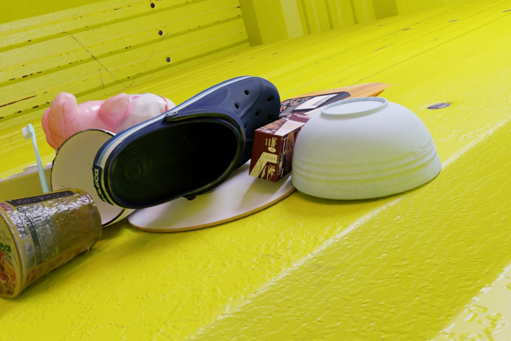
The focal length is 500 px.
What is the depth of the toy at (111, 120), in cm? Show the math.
Edge pixels: (45, 137), (174, 103)
Actual size ≈ 19.5 cm
Size in pixels = √((174 - 45)² + (137 - 103)²) = 133 px
Depth = focal length · actual size / size in pixels = 500 · 19.5 / 133 = 73.3 cm
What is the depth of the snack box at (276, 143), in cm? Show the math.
Edge pixels: (297, 112), (271, 181)
Actual size ≈ 8.7 cm
Size in pixels = √((297 - 271)² + (181 - 112)²) = 74 px
Depth = focal length · actual size / size in pixels = 500 · 8.7 / 74 = 58.8 cm
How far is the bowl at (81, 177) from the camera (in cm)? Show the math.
Edge pixels: (103, 129), (103, 226)
Actual size ≈ 11.6 cm
Size in pixels = 226 - 129 = 97 px
Depth = focal length · actual size / size in pixels = 500 · 11.6 / 97 = 59.8 cm
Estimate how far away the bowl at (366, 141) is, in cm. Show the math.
Edge pixels: (292, 156), (439, 156)
Actual size ≈ 15.4 cm
Size in pixels = 439 - 292 = 147 px
Depth = focal length · actual size / size in pixels = 500 · 15.4 / 147 = 52.4 cm
